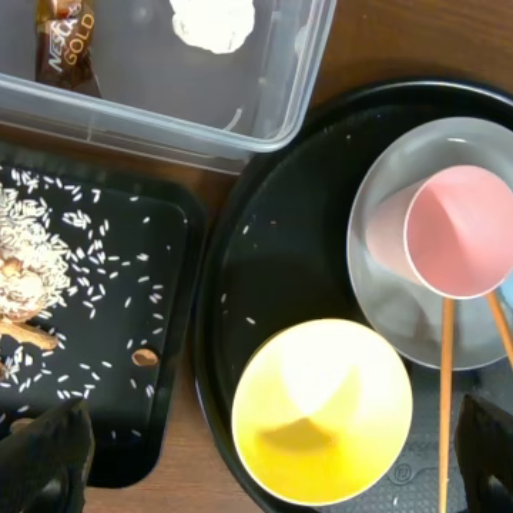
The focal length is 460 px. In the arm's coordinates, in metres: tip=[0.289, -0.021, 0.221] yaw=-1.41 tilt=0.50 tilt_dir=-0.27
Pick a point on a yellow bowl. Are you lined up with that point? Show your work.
Yellow bowl: pixel (322, 406)
Where the gripper would land: (203, 304)
Gap right in the image ≈ 0.088 m
Gap up in the image ≈ -0.077 m
Image right, in the arm's axes = (cos(yaw), sin(yaw)) = (cos(-1.41), sin(-1.41)) = (0.160, -0.987)
Image up, in the arm's axes = (-sin(yaw), cos(yaw)) = (0.987, 0.160)
Move = gap right × image right + gap up × image up = 0.088 × (0.160, -0.987) + (-0.077) × (0.987, 0.160) = (-0.062, -0.099) m
Target = tip + move = (0.289, -0.021) + (-0.062, -0.099) = (0.227, -0.120) m
Distance to move = √((-0.062)² + (-0.099)²) = 0.117 m
Lined up (within 0.02 m)? 0.117 ≥ 0.02, so no
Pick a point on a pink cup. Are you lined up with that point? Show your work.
Pink cup: pixel (445, 227)
Where the gripper would land: (203, 304)
Gap right in the image ≈ 0.149 m
Gap up in the image ≈ 0.053 m
Image right, in the arm's axes = (cos(yaw), sin(yaw)) = (cos(-1.41), sin(-1.41)) = (0.160, -0.987)
Image up, in the arm's axes = (-sin(yaw), cos(yaw)) = (0.987, 0.160)
Move = gap right × image right + gap up × image up = 0.149 × (0.160, -0.987) + 0.053 × (0.987, 0.160) = (0.076, -0.139) m
Target = tip + move = (0.289, -0.021) + (0.076, -0.139) = (0.365, -0.160) m
Distance to move = √(0.076² + (-0.139)²) = 0.158 m
Lined up (within 0.02 m)? 0.158 ≥ 0.02, so no
